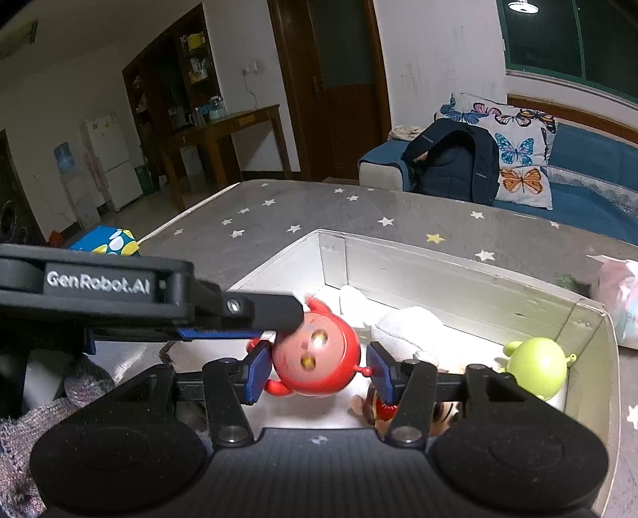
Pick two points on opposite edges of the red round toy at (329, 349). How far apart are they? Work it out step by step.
Actual span ≈ 4.0 cm
Opposite edges: (296, 392), (348, 325)
Span in pixels = sqrt((348 - 296)^2 + (392 - 325)^2) = 85 px
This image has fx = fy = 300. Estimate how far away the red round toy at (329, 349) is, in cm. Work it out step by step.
Distance from the camera = focal length * actual span / span in pixels = 300 * 4.0 / 85 = 14.1 cm
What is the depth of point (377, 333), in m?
0.213
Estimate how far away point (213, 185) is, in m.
3.093
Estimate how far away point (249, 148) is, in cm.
264.2
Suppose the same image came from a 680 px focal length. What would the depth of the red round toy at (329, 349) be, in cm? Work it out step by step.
Distance from the camera = focal length * actual span / span in pixels = 680 * 4.0 / 85 = 32.0 cm
